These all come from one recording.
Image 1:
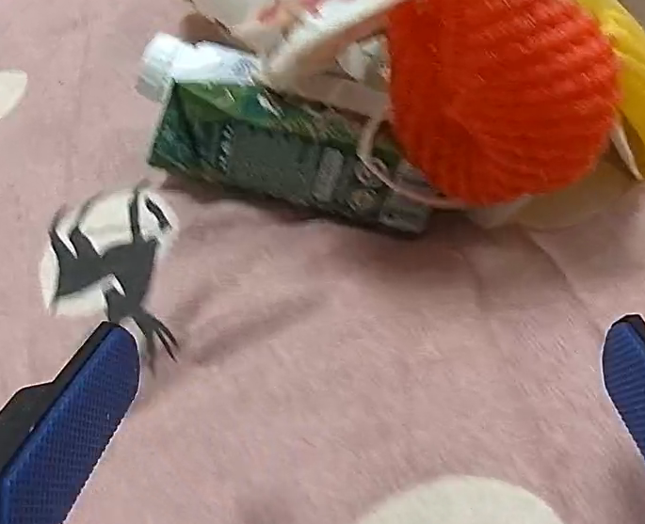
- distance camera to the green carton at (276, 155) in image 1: 22.1 centimeters
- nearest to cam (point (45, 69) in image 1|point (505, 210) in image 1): point (505, 210) in image 1
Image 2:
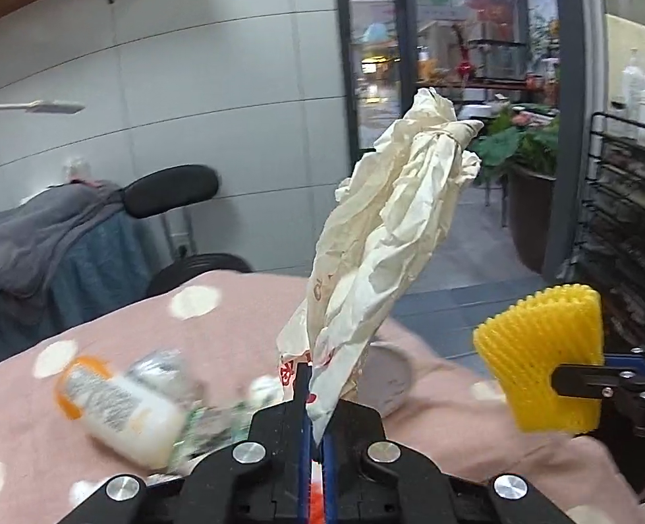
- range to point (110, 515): 5.7 centimeters
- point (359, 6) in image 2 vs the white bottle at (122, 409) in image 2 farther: point (359, 6) in image 2
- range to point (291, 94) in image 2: 121.7 centimeters
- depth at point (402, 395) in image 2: 31.2 centimeters
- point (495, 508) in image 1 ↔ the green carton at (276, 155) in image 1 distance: 14.9 centimeters
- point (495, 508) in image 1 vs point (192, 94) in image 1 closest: point (495, 508) in image 1
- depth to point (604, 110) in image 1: 14.6 centimeters
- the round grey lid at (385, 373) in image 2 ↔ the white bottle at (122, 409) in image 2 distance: 20.6 centimeters
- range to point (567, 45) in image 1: 13.8 centimeters
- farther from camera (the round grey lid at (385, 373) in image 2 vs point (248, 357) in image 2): point (248, 357) in image 2
